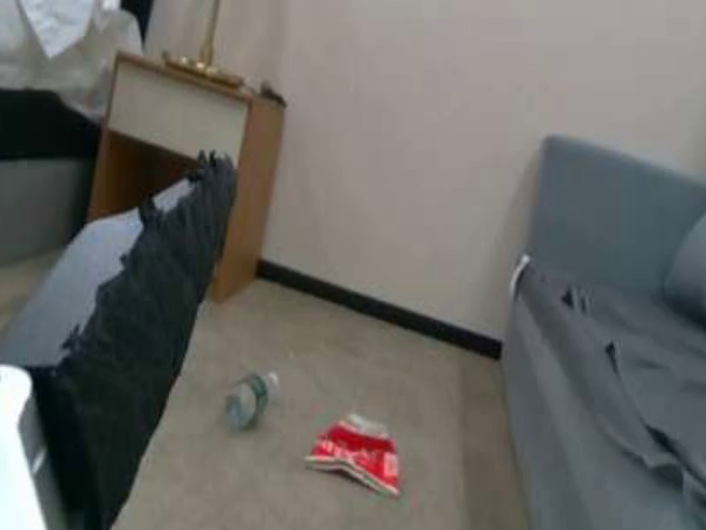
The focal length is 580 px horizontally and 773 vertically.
**What depth would a depth sensor at the camera report for the bottle in m? Roughly is fine. Reply in plain English.**
Somewhere near 1.08 m.

**What is the real-world size of the red-and-white packet at its longest in m? Roughly is fine. Reply in plain English.**
Approximately 0.15 m.

**what is distance between the red-and-white packet at pixel [354, 447] and the bottle at pixel [256, 388]
In m, please. Roughly is fine. Reply in plain English.**
Straight line: 0.20 m.

